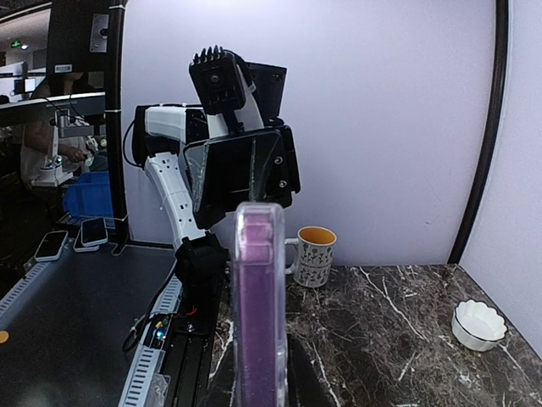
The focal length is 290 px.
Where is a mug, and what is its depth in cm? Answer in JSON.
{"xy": [313, 245], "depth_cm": 59.5}
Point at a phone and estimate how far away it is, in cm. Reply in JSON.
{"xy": [93, 228], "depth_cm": 74.2}
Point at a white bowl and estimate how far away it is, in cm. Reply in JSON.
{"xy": [478, 326], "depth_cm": 48.9}
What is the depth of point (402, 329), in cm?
51.6
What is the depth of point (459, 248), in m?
0.77
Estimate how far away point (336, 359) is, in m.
0.45
